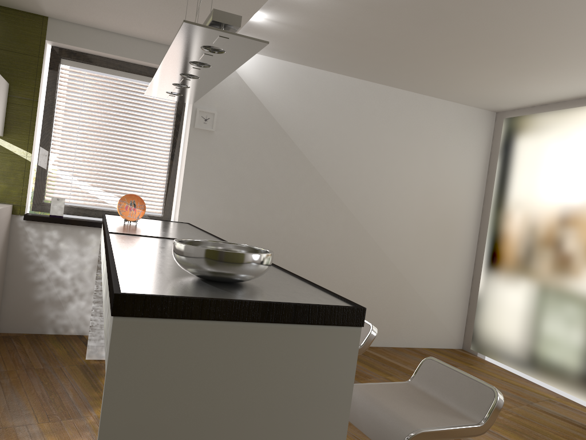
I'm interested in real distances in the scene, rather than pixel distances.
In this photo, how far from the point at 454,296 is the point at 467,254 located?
1.66 ft

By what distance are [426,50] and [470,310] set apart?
10.3 ft

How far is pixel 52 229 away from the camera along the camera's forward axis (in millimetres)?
4356

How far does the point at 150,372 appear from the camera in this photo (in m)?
1.21

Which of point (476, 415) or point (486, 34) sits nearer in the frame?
point (476, 415)

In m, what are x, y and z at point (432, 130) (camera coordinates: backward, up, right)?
(-5.52, 0.97, 1.52)

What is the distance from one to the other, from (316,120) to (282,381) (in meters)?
3.97

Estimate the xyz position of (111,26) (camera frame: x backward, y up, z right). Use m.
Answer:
(-4.23, 1.61, -1.51)

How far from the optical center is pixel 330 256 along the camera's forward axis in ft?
17.0

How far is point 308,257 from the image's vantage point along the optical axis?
5.11 m

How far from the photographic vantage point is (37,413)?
9.64 ft

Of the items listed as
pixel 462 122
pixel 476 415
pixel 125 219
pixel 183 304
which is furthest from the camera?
pixel 462 122

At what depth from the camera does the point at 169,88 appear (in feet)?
10.0

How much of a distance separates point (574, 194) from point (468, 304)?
1.78m

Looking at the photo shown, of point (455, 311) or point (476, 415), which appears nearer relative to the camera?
point (476, 415)

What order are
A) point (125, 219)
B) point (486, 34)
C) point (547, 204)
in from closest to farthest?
1. point (125, 219)
2. point (486, 34)
3. point (547, 204)

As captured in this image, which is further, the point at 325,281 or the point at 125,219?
the point at 325,281

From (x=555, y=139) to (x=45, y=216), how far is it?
188 inches

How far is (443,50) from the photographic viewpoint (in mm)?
3984

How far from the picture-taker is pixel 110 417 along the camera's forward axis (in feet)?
3.88

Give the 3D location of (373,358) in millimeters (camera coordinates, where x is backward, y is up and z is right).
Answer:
(-5011, -1365, 794)

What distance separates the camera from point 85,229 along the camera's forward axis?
4451mm

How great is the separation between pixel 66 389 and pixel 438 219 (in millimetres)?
4027
